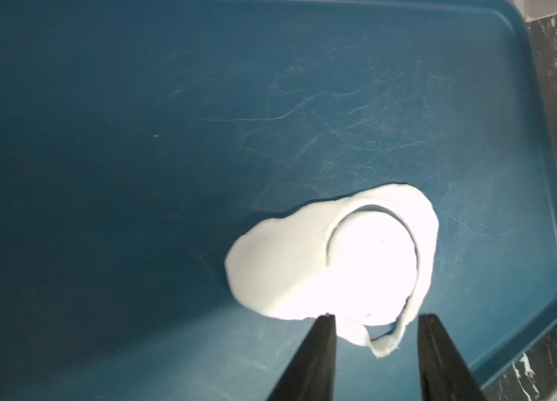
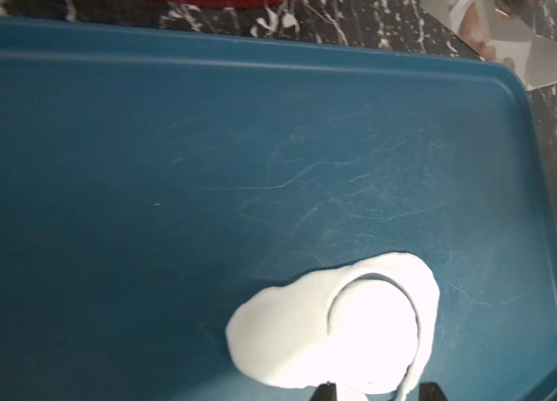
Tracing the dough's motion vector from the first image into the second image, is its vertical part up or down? down
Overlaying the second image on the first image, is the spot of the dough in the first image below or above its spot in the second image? above
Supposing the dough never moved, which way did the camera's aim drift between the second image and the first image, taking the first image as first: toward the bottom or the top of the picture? the top
